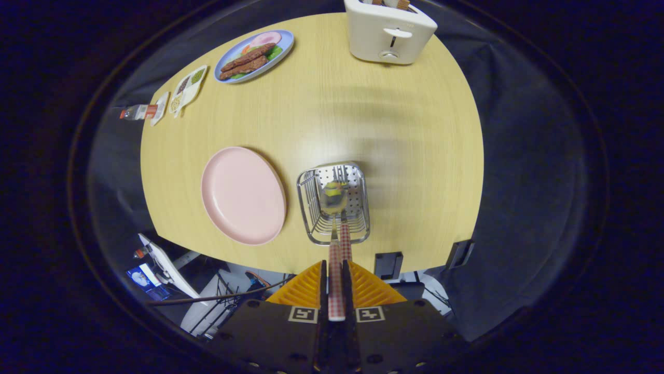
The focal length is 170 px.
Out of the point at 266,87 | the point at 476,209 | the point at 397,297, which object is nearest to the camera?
the point at 397,297

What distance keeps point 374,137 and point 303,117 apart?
130mm

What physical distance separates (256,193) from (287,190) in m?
0.07

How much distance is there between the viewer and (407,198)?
28.2 centimetres

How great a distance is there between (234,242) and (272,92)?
1.275 feet

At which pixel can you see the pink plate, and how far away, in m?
[243, 195], 0.298 m

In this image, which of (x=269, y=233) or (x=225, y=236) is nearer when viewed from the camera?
(x=269, y=233)

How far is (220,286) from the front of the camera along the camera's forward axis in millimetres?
1364

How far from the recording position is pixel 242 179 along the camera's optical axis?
0.29m

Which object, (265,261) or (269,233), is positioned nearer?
(269,233)

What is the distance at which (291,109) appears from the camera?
25.7 cm

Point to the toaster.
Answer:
(389, 34)

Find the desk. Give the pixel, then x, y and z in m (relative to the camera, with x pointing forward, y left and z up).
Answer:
[415, 156], at (0.264, -0.137, 0.068)

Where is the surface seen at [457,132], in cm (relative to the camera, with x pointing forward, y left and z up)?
(24.6, -23.8, 13.1)

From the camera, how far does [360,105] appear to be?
25.1cm

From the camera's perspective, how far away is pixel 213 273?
3.605 feet

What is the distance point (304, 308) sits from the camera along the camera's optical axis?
2.45 inches

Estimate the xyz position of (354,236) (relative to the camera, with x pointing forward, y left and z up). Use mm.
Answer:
(307, -34, -101)

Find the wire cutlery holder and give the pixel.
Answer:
(354, 197)

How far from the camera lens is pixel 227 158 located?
274 mm

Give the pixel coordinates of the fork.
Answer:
(346, 241)

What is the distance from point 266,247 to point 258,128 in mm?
283
